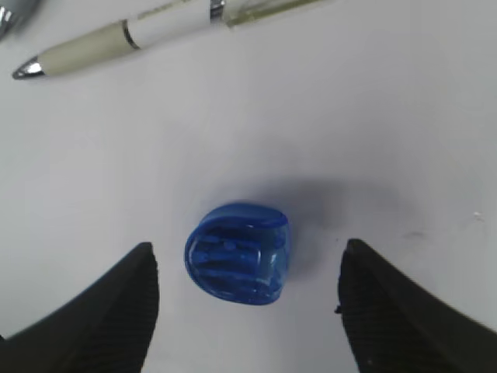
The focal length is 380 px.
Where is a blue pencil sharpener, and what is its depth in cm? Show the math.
Pixel: (239, 255)
Endpoints: (187, 241), (288, 262)
Span in pixels = √((288 − 187)² + (262 − 241)²) = 103 px
True span ≈ 4.0 cm
Distance from the camera = focal length × true span ÷ span in pixels = 380 × 4.0 ÷ 103 = 14.8 cm
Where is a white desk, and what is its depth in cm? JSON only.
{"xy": [388, 116], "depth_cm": 14.5}
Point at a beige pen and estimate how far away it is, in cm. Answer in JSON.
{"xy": [132, 35], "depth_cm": 14.6}
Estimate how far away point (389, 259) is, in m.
0.156
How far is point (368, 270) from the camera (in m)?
0.095
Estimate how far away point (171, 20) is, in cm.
14.3
